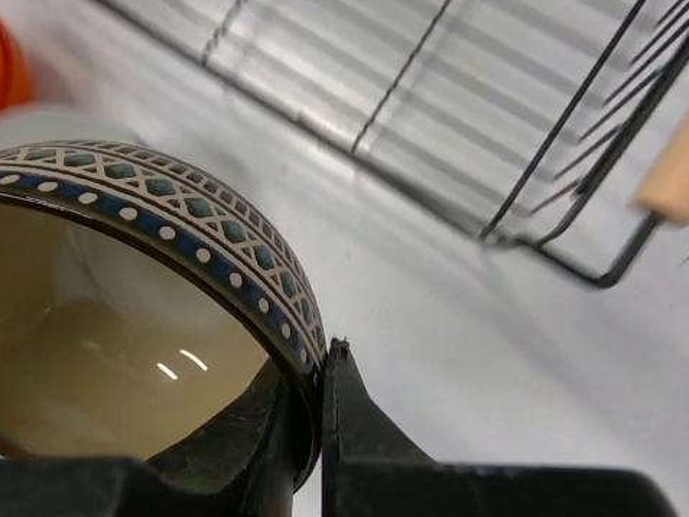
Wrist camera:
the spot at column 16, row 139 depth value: 0.32 meters
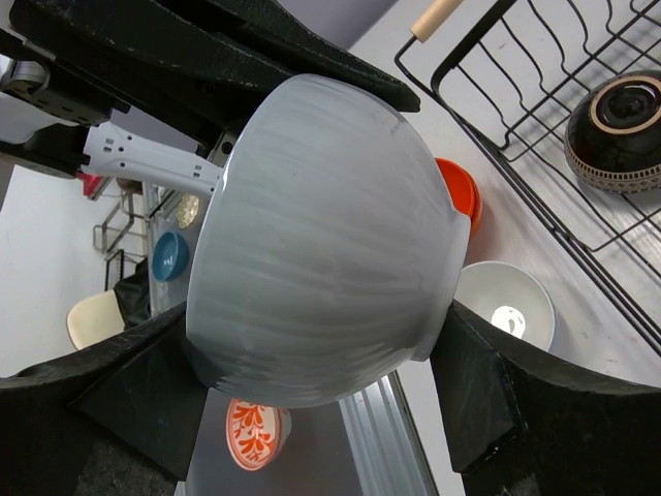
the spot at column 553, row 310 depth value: 0.38 meters
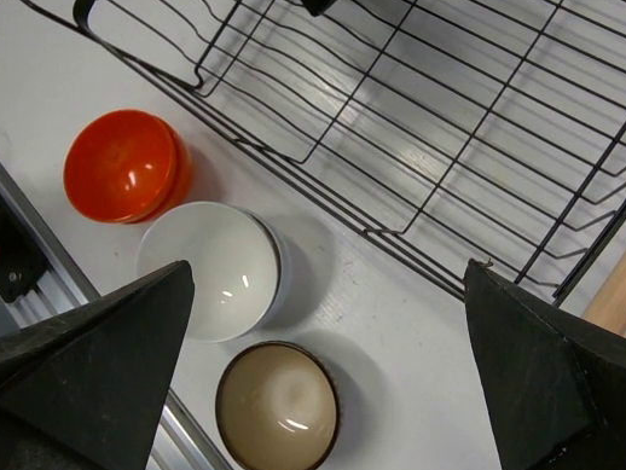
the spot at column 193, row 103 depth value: 0.51 meters
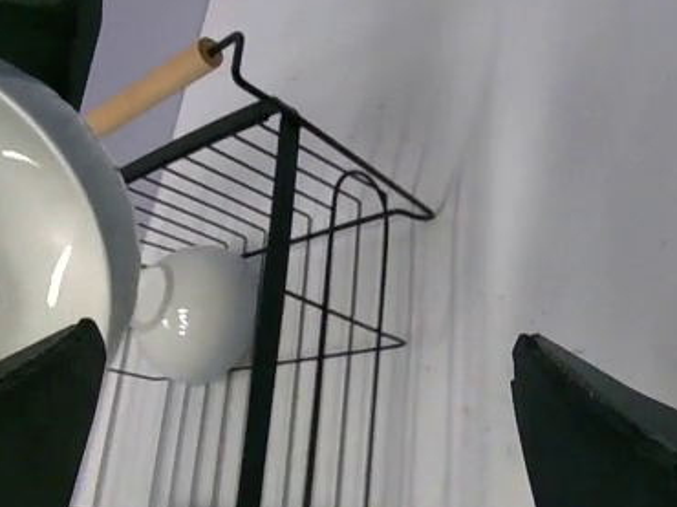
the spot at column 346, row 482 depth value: 0.48 meters
